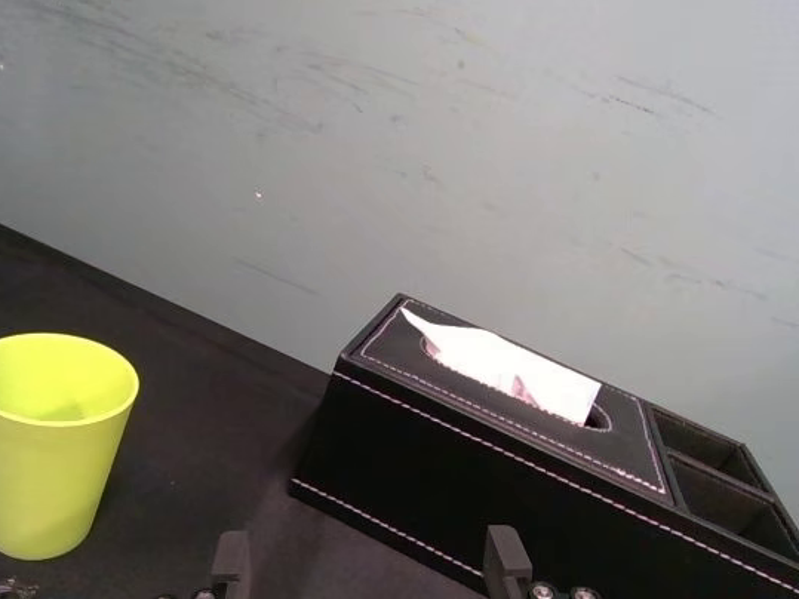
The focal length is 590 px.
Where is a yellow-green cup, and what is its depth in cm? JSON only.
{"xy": [52, 438], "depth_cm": 20.7}
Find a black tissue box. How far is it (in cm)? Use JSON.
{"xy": [516, 484], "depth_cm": 28.5}
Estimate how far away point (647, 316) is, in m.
0.620
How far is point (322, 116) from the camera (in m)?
0.656
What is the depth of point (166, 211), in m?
0.763
